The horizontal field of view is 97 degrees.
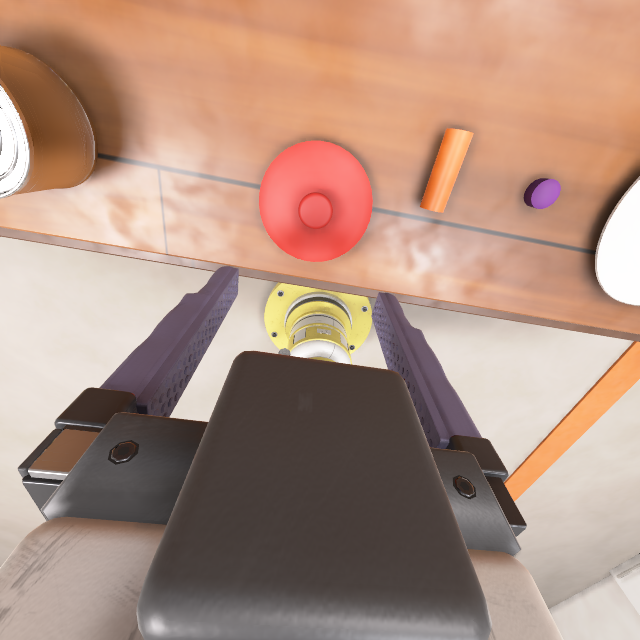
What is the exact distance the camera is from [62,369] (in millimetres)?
1285

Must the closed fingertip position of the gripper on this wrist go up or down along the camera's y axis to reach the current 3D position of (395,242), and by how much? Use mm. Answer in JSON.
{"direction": "up", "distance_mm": 41}

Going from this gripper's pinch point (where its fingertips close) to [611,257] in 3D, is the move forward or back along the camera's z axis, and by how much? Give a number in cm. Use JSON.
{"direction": "forward", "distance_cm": 3.9}

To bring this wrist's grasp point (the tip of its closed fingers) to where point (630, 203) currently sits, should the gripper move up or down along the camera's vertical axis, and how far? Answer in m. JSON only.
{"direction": "up", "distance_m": 0.061}

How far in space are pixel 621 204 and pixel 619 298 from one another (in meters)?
0.08

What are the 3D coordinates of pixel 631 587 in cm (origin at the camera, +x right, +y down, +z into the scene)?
(255.6, 219.5, 232.7)

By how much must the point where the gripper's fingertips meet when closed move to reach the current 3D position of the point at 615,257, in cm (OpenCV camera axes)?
(22.2, -3.0, 3.9)

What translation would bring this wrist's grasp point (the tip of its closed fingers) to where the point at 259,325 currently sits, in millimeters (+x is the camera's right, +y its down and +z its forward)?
(-242, 39, 999)

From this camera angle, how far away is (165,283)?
3.507 ft

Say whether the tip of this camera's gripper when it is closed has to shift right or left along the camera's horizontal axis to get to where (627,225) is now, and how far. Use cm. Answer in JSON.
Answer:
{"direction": "right", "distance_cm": 21.8}

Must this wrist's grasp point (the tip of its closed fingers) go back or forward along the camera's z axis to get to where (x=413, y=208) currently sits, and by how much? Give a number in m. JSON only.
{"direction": "forward", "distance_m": 0.029}

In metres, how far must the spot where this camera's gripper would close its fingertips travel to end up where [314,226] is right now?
0.05

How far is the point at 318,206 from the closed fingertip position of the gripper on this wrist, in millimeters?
55

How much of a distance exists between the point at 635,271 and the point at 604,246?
0.04 metres

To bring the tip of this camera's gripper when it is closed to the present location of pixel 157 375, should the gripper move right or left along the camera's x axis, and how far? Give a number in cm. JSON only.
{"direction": "left", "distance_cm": 4.1}

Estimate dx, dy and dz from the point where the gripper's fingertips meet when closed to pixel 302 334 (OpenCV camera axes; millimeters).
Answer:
(-47, 60, 703)

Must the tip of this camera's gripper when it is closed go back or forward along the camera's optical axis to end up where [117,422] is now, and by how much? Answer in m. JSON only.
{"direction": "back", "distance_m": 0.111}

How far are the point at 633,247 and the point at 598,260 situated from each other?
2.5 centimetres

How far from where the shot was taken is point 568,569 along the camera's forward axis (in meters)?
2.48

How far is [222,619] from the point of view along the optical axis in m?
0.02
